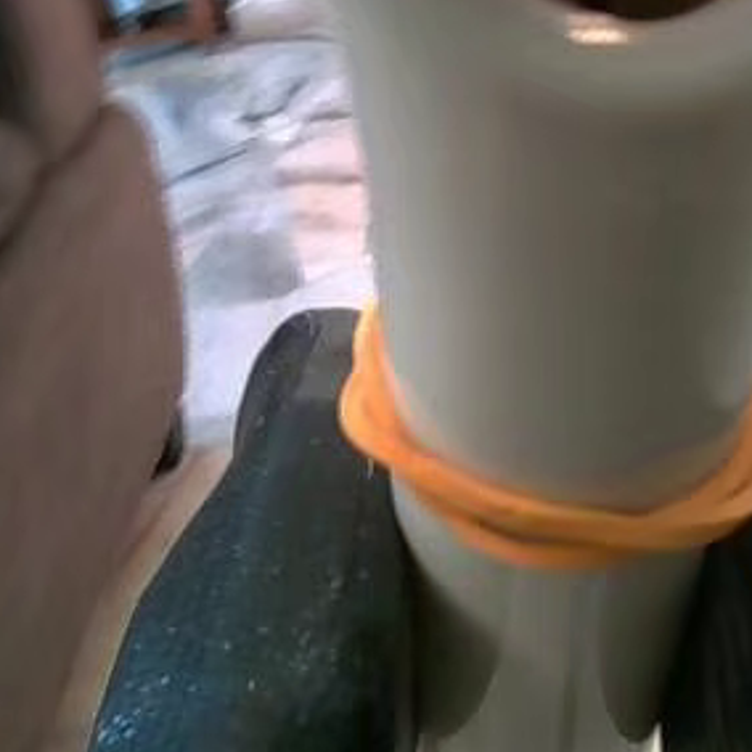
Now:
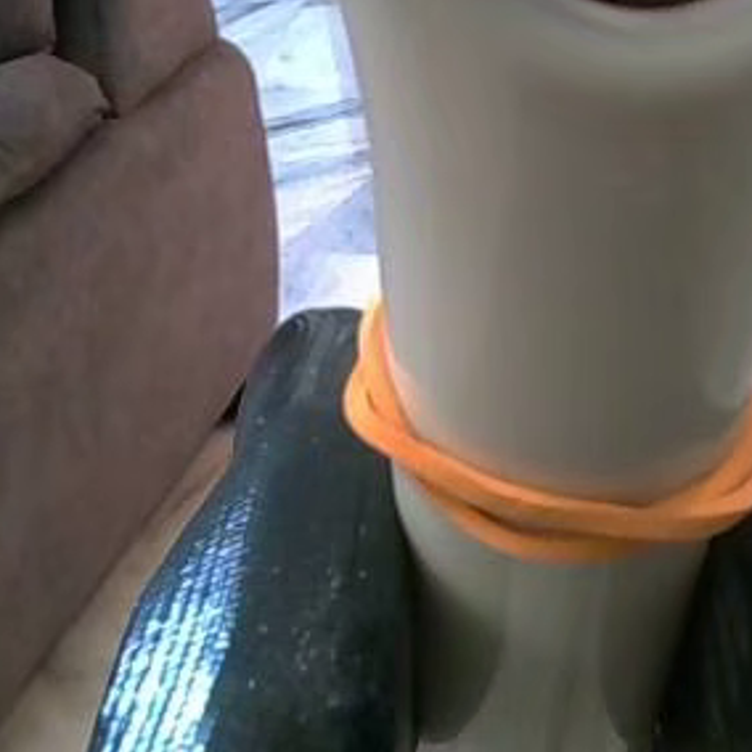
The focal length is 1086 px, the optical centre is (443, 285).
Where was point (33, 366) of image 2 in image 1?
[26, 411]
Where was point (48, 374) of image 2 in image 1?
[39, 418]
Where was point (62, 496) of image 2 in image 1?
[60, 538]
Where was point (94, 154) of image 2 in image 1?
[43, 208]
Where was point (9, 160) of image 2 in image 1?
out of view
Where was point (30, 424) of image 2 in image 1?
[30, 468]
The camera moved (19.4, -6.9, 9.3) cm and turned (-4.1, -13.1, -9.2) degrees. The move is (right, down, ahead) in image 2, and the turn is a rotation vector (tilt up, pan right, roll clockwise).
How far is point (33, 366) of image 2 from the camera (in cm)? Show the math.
Match in image 1: (26, 411)
Lens distortion: small
With the camera's turn undone = (26, 411) rotated by (4.1, 13.1, 9.2) degrees = (285, 283)
Disparity in x = 285 - 33 = 252 px
Pixels from centre = 285 - 443 = -158 px
Depth = (focal length × move right - pixels from centre × move ahead) / disparity = (1086 × 19.4 - (-158) × 9.3) / 252 = (21068.4 - (-1469.4)) / 252 = 22537.8 / 252 = 89.4 cm
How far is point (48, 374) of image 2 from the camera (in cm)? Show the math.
Match in image 1: (39, 418)
Lens distortion: small
With the camera's turn undone = (39, 418) rotated by (4.1, 13.1, 9.2) degrees = (295, 291)
Disparity in x = 295 - 48 = 247 px
Pixels from centre = 295 - 443 = -148 px
Depth = (focal length × move right - pixels from centre × move ahead) / disparity = (1086 × 19.4 - (-148) × 9.3) / 247 = (21068.4 - (-1376.4)) / 247 = 22444.8 / 247 = 90.9 cm
